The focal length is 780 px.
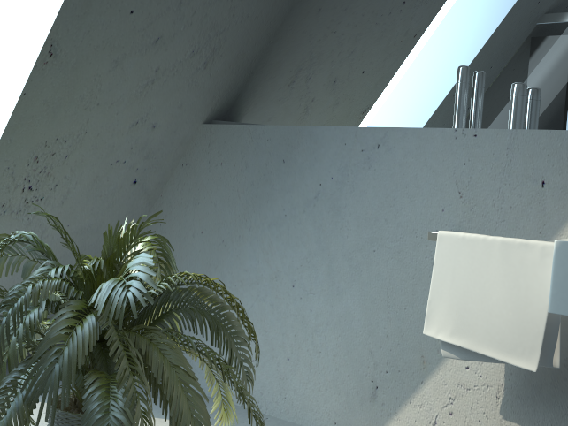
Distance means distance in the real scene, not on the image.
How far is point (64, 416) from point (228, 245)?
1.28 m

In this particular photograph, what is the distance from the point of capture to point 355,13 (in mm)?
3188

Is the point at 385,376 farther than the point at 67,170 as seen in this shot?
No

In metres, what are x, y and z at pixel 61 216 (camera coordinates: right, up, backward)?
(-0.96, -0.01, -3.41)

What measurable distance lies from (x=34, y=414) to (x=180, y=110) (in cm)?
139

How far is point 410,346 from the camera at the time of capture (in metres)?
2.89

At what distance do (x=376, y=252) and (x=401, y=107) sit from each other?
574 millimetres

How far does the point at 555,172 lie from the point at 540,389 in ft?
2.36

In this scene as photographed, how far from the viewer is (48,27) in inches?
107

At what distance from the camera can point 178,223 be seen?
366cm

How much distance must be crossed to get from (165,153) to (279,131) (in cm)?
58

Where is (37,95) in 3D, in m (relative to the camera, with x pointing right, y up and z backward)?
(-0.90, 0.43, -2.87)

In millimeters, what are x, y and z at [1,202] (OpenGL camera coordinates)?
(-1124, 40, -3130)

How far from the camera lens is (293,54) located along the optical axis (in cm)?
338

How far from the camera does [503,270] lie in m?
2.45

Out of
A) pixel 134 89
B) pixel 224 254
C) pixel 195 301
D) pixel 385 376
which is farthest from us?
pixel 224 254

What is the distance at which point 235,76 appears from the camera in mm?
3475

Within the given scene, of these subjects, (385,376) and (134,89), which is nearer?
(385,376)

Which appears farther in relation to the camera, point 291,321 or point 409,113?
point 291,321

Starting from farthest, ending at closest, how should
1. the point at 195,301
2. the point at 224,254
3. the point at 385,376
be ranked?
the point at 224,254 > the point at 385,376 > the point at 195,301

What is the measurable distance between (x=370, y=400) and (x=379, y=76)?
1.27 m

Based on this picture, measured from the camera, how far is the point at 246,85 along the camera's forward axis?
355cm

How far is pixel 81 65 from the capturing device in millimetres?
2901
